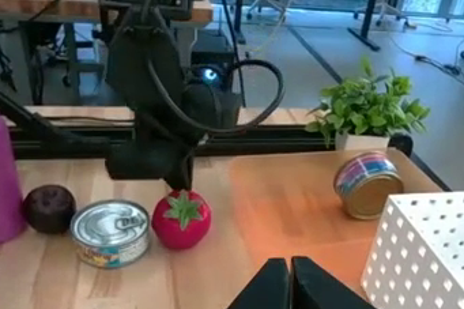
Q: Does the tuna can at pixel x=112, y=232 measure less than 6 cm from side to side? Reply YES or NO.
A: NO
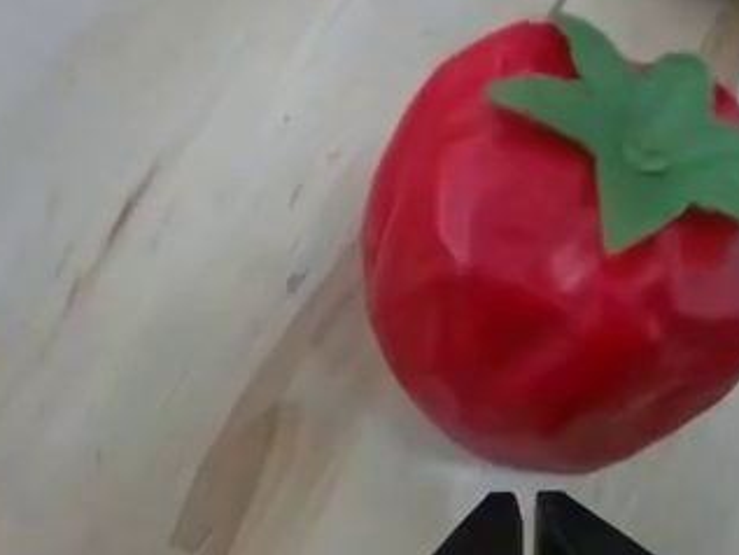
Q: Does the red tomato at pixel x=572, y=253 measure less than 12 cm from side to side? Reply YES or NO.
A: YES
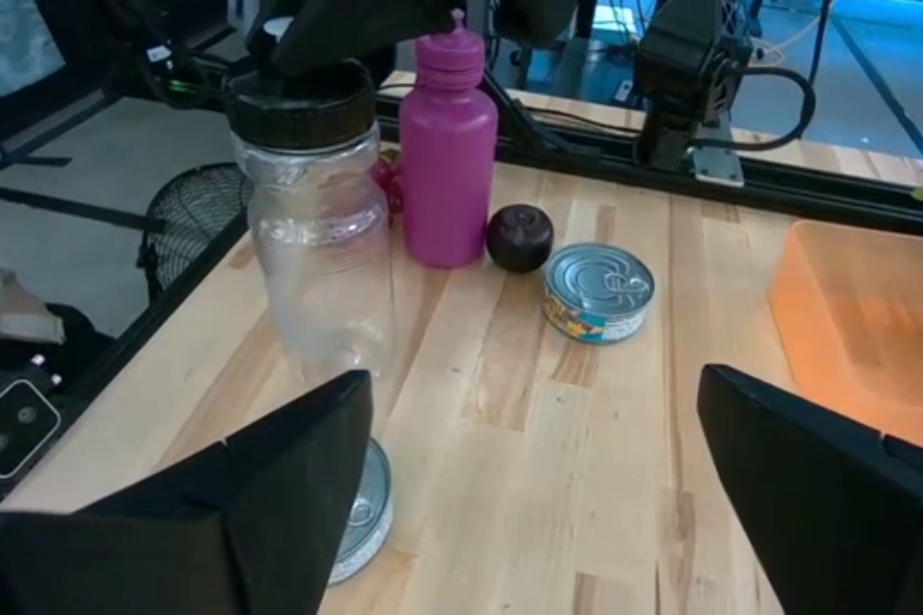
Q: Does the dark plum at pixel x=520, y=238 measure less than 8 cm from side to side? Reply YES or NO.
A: YES
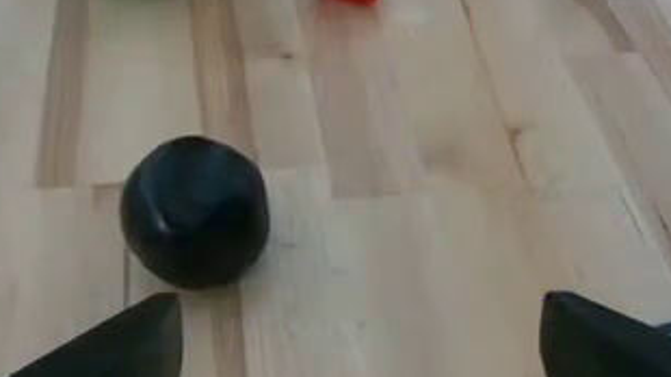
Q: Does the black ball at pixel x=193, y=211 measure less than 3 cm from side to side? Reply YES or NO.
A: NO
